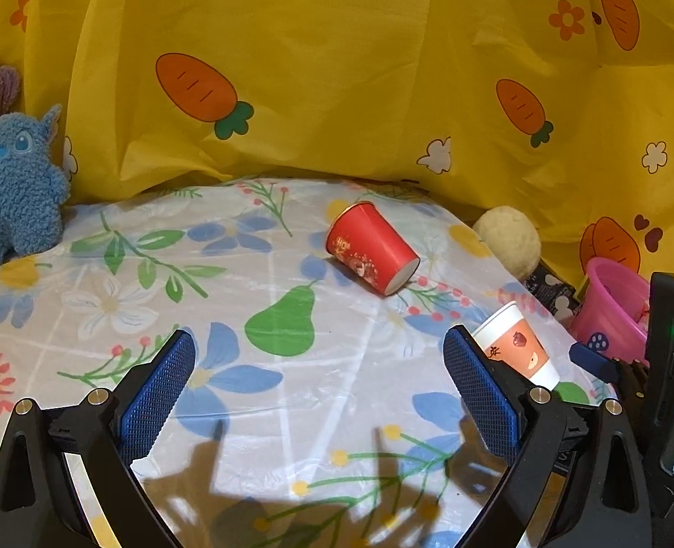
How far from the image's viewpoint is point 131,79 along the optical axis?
0.829 feet

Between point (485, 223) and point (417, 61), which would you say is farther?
point (485, 223)

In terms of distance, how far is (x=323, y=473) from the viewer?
0.17 metres

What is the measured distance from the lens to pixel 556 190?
0.54 metres

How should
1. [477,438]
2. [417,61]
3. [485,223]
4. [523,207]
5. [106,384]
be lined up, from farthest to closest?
[523,207], [485,223], [417,61], [477,438], [106,384]

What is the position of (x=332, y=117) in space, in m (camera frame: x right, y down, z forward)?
(-0.003, -0.205, 0.368)

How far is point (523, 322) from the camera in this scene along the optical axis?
21.7cm

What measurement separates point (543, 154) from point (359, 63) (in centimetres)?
45.8

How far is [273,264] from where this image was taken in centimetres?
32.9

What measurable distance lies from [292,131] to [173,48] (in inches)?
8.39

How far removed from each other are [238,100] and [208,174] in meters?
0.12

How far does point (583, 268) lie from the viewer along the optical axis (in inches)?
20.37

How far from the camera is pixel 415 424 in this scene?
0.21 meters

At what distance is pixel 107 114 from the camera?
0.24m

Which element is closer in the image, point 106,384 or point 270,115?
point 106,384

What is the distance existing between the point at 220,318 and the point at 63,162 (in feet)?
1.08

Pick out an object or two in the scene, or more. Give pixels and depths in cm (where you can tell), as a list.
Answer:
- blue plush toy (6,193)
- yellow carrot-print curtain (323,50): 30.3 cm

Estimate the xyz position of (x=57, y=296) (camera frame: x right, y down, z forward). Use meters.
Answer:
(-0.283, 0.032, 0.217)
